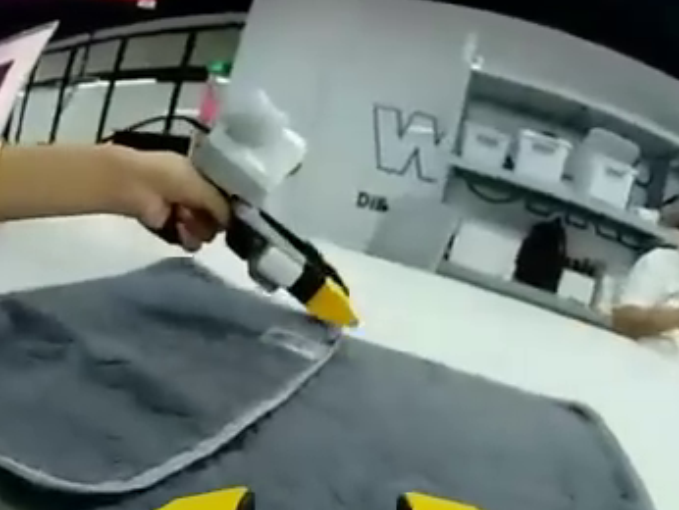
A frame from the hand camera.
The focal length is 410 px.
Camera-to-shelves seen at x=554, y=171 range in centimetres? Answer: The distance between the lens and the shelves seen at x=554, y=171 is 197 centimeters.
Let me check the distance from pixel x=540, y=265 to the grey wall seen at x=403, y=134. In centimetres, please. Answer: The 3D distance between pixel x=540, y=265 and the grey wall seen at x=403, y=134 comes to 128 centimeters.
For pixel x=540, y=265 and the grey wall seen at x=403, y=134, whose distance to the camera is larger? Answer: Between pixel x=540, y=265 and the grey wall seen at x=403, y=134, the more distant from the lens is the grey wall seen at x=403, y=134.
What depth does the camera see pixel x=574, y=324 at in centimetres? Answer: Along the camera's viewing axis, pixel x=574, y=324 is 95 centimeters out.
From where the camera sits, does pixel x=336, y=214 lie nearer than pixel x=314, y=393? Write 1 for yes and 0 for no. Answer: 0
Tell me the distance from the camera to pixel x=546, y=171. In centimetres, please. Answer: The z-distance from the camera to pixel x=546, y=171 is 199 centimeters.
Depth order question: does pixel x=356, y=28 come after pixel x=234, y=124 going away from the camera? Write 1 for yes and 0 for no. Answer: 1
